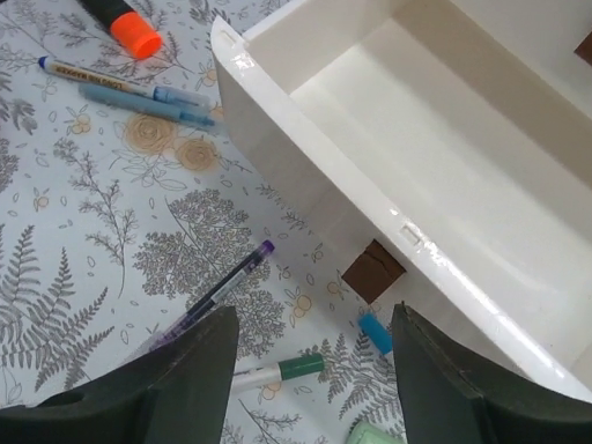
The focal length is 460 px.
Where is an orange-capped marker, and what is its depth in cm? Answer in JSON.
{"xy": [105, 6], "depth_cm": 36.0}
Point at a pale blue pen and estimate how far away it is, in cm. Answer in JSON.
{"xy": [103, 95], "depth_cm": 34.6}
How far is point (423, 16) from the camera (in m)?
0.298
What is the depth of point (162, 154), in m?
0.347
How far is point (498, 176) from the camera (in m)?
0.277
